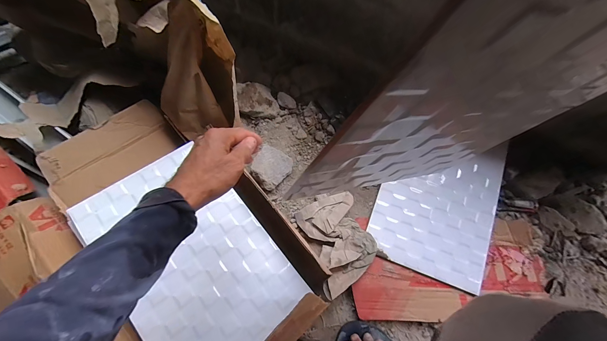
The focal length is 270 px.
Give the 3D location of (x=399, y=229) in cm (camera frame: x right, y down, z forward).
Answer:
(21.0, 13.1, 58.5)

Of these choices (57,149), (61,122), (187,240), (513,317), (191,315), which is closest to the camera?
(513,317)

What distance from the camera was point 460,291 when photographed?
545mm

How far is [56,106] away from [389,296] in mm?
885

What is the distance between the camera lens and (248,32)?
0.720 meters

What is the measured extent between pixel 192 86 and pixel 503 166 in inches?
27.63

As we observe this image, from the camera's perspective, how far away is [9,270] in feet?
1.628

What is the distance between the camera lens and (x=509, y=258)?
57.2cm

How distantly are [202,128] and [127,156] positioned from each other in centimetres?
17.8

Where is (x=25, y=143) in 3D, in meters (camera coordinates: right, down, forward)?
(-0.585, -0.057, 0.562)

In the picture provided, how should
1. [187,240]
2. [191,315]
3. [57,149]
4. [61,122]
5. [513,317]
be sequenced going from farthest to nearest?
[61,122], [57,149], [187,240], [191,315], [513,317]

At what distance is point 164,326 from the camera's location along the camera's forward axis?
42.0 cm

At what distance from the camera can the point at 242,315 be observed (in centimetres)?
44.9

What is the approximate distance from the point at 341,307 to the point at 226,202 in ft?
1.033

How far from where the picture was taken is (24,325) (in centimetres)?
16.7

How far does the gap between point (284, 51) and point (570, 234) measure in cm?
81.4

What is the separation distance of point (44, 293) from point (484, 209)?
0.706 m

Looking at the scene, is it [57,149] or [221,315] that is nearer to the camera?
[221,315]

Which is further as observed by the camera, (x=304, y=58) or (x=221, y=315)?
(x=304, y=58)

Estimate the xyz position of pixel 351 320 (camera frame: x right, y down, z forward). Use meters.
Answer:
(0.095, 0.299, 0.533)

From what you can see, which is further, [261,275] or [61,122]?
[61,122]

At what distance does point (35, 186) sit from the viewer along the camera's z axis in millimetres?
587

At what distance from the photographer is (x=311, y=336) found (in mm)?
522
